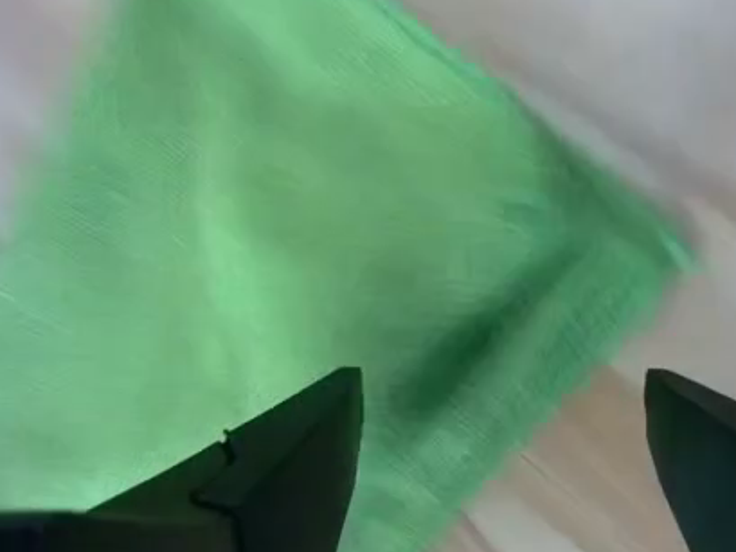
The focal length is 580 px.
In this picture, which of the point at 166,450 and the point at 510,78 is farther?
the point at 166,450

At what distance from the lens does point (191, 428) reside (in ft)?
0.58

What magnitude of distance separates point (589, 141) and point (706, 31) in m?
0.03

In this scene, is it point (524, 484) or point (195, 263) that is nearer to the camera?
point (524, 484)

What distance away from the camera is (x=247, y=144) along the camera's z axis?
163 millimetres

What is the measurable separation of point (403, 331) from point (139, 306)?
81mm

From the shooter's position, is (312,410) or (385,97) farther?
(385,97)

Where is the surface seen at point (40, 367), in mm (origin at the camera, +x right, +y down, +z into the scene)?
(-102, 29, 197)

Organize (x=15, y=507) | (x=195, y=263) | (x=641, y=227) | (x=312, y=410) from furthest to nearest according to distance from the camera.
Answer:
(x=15, y=507) > (x=195, y=263) > (x=641, y=227) > (x=312, y=410)

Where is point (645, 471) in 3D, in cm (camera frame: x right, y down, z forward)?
(6.6, 4.7, 13.0)

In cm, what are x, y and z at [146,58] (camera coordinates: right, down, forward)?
(-6.1, -6.1, 17.3)

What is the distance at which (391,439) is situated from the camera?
0.15 meters

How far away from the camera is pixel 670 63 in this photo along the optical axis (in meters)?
0.12

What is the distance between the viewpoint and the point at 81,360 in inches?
7.51

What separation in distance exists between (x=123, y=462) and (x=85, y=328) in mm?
43

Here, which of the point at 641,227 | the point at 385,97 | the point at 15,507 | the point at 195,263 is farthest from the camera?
the point at 15,507

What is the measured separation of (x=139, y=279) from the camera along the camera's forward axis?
0.18m

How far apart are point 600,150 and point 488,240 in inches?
1.32

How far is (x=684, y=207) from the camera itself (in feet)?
0.40

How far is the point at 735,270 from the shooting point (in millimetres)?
120

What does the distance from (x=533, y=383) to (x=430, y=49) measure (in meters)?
0.09

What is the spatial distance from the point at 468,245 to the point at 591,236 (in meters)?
0.03

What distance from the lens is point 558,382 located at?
0.14m
